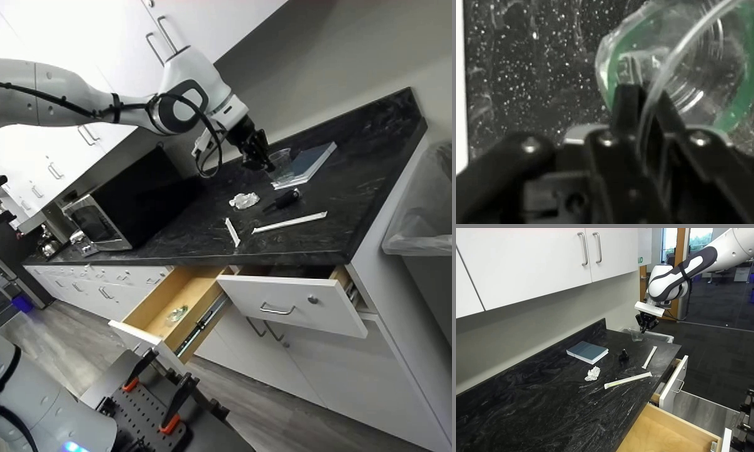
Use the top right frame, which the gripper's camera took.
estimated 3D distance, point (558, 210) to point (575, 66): 20.7 cm
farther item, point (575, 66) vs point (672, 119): point (575, 66)
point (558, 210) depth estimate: 12.4 cm
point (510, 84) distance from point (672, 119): 18.2 cm
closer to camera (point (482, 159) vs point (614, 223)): point (614, 223)
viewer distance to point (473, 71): 29.9 cm
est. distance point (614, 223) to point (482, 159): 3.9 cm
